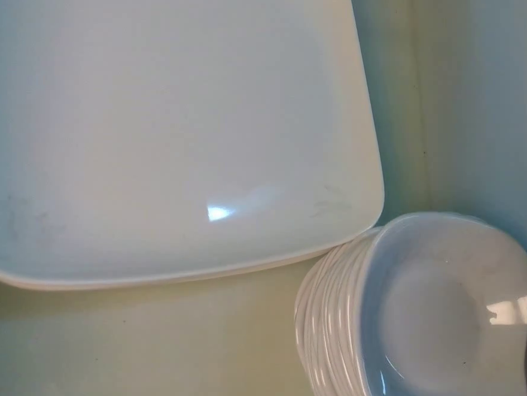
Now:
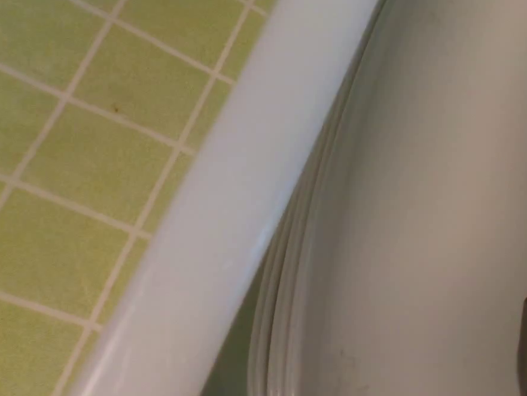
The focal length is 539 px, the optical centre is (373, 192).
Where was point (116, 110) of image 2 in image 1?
out of view
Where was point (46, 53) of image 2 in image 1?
out of view
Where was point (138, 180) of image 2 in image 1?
out of view
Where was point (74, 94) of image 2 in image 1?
out of view
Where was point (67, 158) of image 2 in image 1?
out of view
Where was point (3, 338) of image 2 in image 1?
out of view
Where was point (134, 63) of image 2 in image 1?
out of view
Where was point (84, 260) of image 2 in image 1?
out of view
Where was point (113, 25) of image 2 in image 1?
out of view
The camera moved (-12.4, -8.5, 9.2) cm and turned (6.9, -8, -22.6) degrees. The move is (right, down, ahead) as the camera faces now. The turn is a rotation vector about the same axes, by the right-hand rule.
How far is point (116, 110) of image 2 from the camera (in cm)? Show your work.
In image 1: out of view, so can't triangulate
Depth ≈ 22.7 cm
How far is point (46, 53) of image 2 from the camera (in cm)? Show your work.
In image 1: out of view, so can't triangulate
Depth ≈ 22.0 cm
